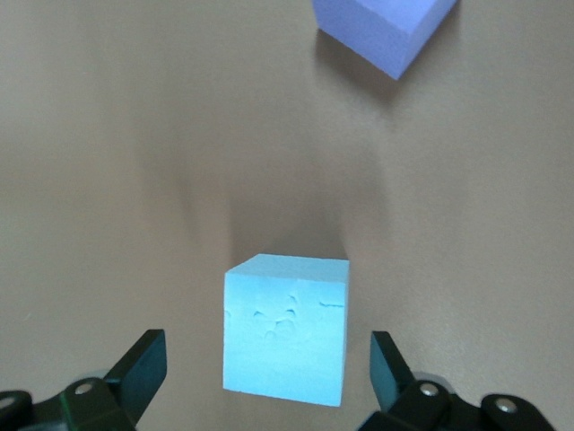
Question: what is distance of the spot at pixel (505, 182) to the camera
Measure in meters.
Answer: I'd say 0.198 m.

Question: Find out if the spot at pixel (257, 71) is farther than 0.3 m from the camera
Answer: No

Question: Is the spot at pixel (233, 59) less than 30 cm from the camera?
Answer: Yes

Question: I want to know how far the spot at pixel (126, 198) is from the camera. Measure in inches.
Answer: 9.7 in, roughly.

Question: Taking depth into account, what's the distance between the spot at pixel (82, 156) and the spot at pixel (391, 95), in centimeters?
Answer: Just about 21.9 cm.

